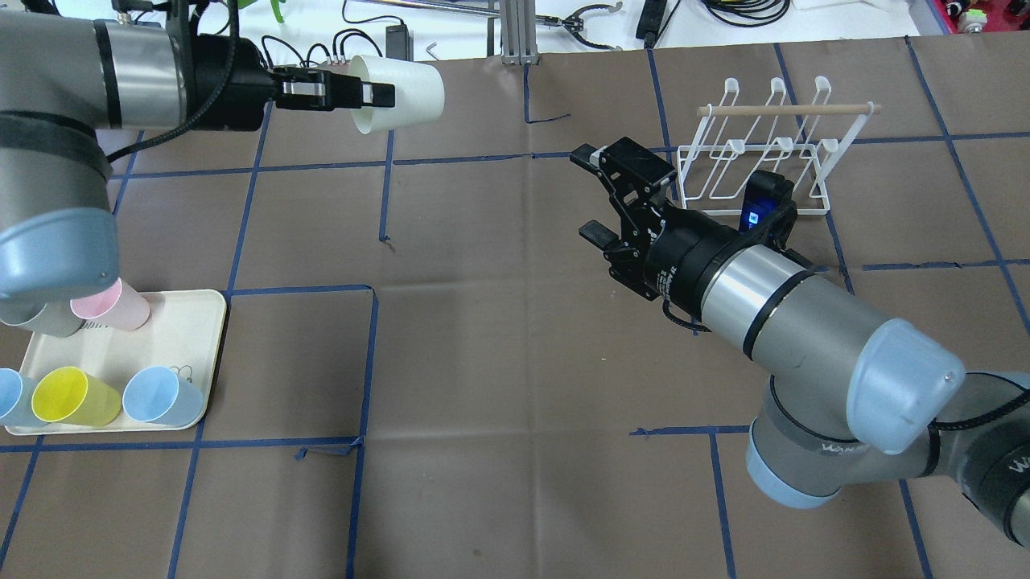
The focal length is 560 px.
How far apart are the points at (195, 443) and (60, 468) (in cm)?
19.5
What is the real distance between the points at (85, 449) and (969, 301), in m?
1.309
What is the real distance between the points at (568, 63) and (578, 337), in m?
0.548
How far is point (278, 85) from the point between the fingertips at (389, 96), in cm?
12.2
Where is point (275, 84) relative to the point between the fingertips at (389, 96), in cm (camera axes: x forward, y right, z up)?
-10.0, -7.0, -2.5
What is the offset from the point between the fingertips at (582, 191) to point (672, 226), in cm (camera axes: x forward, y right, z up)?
-10.5, 5.8, -4.5
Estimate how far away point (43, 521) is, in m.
0.774
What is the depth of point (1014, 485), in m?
0.362
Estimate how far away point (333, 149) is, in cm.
101.4
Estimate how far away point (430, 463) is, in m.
0.777
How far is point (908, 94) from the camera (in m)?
0.990
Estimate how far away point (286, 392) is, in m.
0.829
